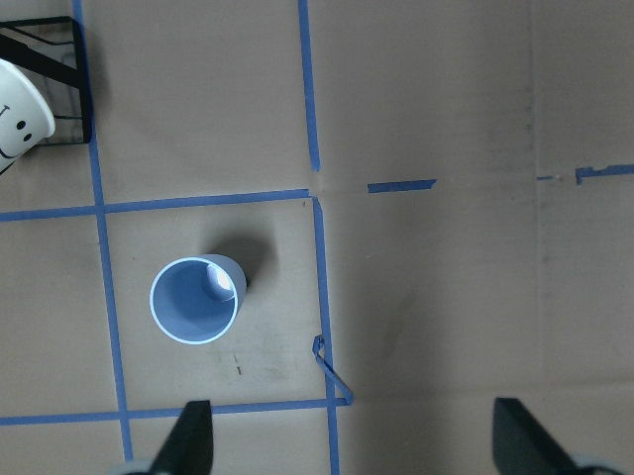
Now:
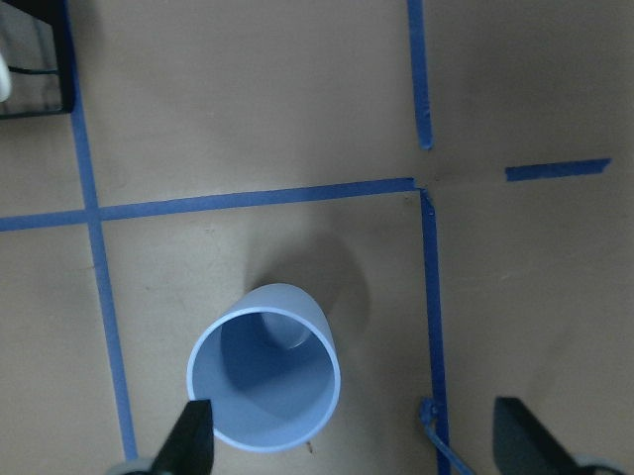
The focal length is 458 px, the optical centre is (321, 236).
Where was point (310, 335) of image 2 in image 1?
[240, 292]
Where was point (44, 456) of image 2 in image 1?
[59, 373]
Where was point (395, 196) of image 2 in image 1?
[296, 201]
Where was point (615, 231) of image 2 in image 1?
[440, 226]
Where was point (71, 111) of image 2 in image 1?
[89, 142]
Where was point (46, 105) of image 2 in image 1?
[73, 138]
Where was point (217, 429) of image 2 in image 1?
[168, 332]
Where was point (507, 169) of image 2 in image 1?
[369, 185]
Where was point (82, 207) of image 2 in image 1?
[93, 203]
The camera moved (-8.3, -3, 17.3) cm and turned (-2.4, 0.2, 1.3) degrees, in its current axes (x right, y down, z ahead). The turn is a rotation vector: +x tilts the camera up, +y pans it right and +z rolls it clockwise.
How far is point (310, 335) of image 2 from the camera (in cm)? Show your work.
Same point in image 1: (240, 292)
Lens distortion: small
With the camera's turn undone = (240, 292) rotated by (2.4, -0.2, -1.3) degrees = (240, 274)
Disparity in x = 240 - 310 = -70 px
Pixels from centre = 240 - 321 = -81 px
Depth = (focal length · move right - pixels from centre · move ahead) / disparity = (458 · (-8.3) - (-81) · 17.3) / (-70) = (-3801.4 - (-1401.3)) / (-70) = -2400.1 / (-70) = 34.3 cm
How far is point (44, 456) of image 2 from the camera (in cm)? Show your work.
Same point in image 1: (59, 373)
Lens distortion: small
With the camera's turn undone = (59, 373) rotated by (2.4, -0.2, -1.3) degrees = (63, 358)
Disparity in y = 358 - 456 = -98 px
Pixels from centre = 358 - 236 = 122 px
Depth = (focal length · move down - pixels from centre · move ahead) / disparity = (458 · (-3) - 122 · 17.3) / (-98) = (-1374 - 2110.6) / (-98) = -3484.6 / (-98) = 35.6 cm
